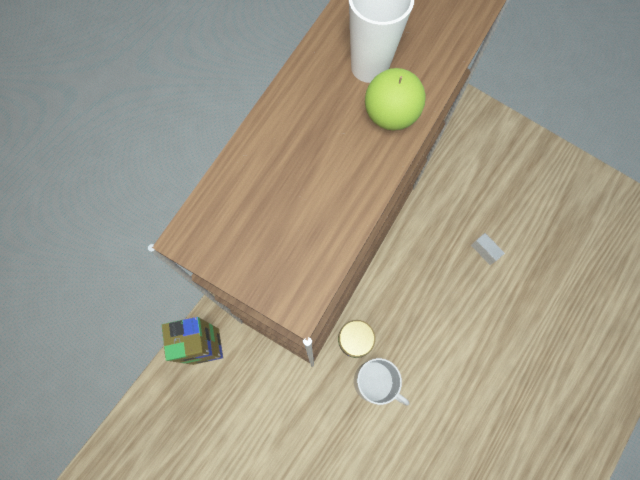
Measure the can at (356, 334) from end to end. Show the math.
Real size ≈ 8.3 cm
Opposite edges: (356, 320), (356, 357)
Size in the image = 357 - 320 = 37 px
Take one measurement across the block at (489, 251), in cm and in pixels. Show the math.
Real size ≈ 6.5 cm
Opposite edges: (478, 238), (497, 259)
Size in the image = sqrt((497 - 478)^2 + (259 - 238)^2) = 28 px
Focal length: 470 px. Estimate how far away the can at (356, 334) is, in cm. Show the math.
Depth = focal length * real size / size in the image = 470 * 8.3 / 37 = 105.4 cm
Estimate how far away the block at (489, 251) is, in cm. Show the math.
Depth = focal length * real size / size in the image = 470 * 6.5 / 28 = 109.1 cm
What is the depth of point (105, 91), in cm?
218.8
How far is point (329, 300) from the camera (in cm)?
49.0
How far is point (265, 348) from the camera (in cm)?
109.6
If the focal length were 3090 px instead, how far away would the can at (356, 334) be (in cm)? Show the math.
Depth = focal length * real size / size in the image = 3090 * 8.3 / 37 = 693.2 cm
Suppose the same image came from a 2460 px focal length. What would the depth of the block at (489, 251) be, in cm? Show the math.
Depth = focal length * real size / size in the image = 2460 * 6.5 / 28 = 571.1 cm
